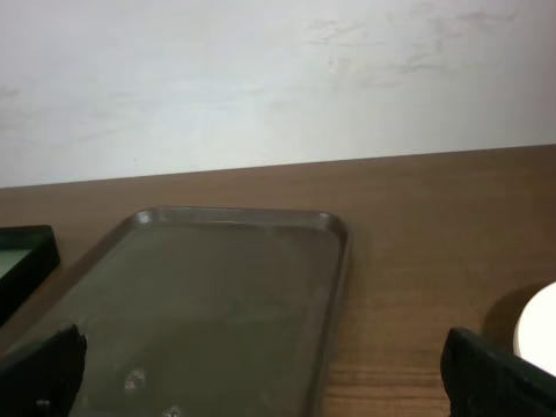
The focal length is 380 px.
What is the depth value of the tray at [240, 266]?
Around 40.1 cm
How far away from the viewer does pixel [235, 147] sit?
Around 62.9 cm
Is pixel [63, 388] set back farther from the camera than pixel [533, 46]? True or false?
False
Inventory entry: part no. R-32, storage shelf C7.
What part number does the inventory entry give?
R-32
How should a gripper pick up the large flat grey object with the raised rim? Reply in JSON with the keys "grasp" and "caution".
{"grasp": "pinch the raised rim", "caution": "keep it level while lifting"}
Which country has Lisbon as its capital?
Lisbon is the capital of Portugal.
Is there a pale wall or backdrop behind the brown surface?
Yes, there is a whitish surface behind it.
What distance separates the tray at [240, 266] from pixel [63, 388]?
Around 31.8 cm
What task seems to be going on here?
A gripper seems to be hovering over a tabletop with a tray on it, perhaps to pick up or place something, though the exact task isn't clear.
